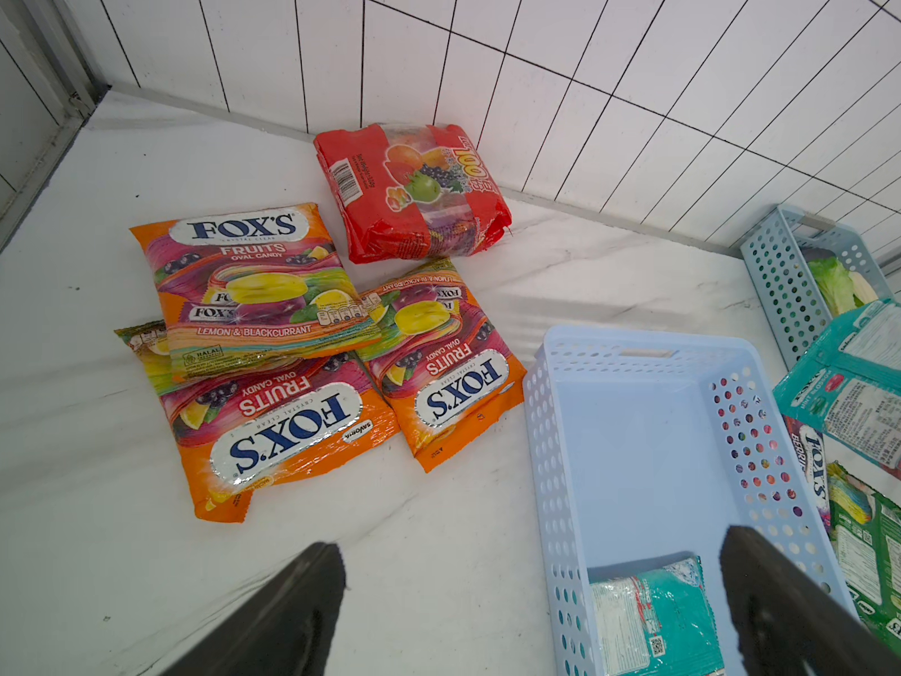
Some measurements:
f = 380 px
Operator: Distance from the jaw tips to the basket at 647,480 along the approach axis? (in centimeters) Say it as you would aloud.
Robot: twenty-three centimetres
Operator: The basket at 647,480 is on the left or the right of the end effector?
Robot: right
Operator: where's the teal candy bag at 655,613 from the tool tip, lateral vertical and depth
(in centimeters) Say it as you would aloud.
Robot: three centimetres to the right, one centimetre down and one centimetre back
Operator: How far would my fingertips travel in a straight line to get to the red bag at 422,203? (in centimeters) Say it as you would aloud.
Robot: thirty-three centimetres
Operator: L/R offset to the marble at 95,578 from the tips? (in centimeters) Say it as you would aloud.
Robot: twenty-five centimetres to the left
Operator: In the gripper frame, where vertically is the marble at 95,578 compared with the gripper's line of pointing? (in centimeters) Say it as you would aloud.
Robot: thirteen centimetres down
